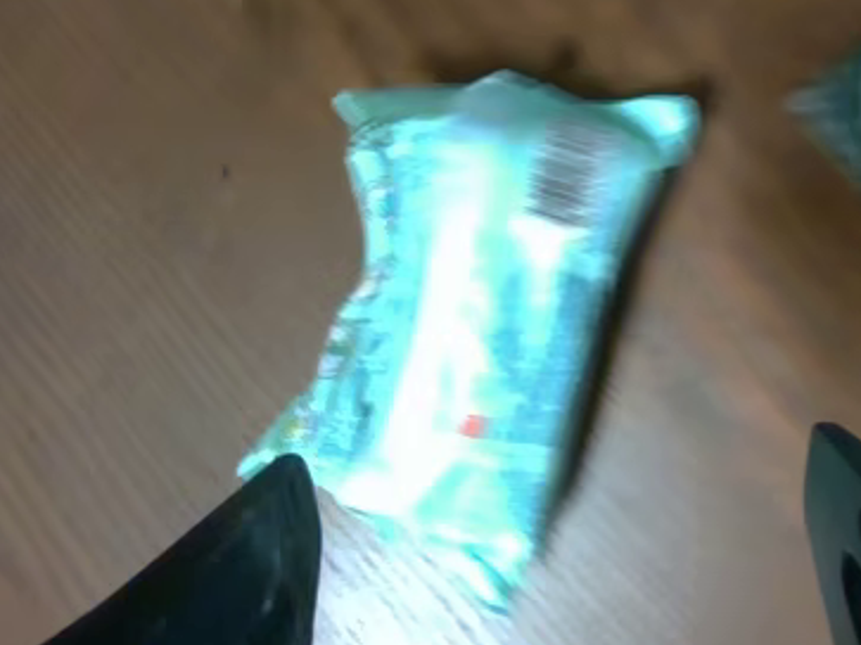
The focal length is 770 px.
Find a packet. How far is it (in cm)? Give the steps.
Position in the image: (506, 171)
Edges: (363, 512), (530, 80)
Span in the image = sqrt((530 - 363)**2 + (512 - 80)**2) = 463 px
Actual span ~ 10.4 cm
Depth = focal length * actual span / span in the image = 770 * 10.4 / 463 = 17.3 cm
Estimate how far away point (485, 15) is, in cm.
20.5
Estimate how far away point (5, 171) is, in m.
0.247
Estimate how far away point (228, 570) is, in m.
0.071
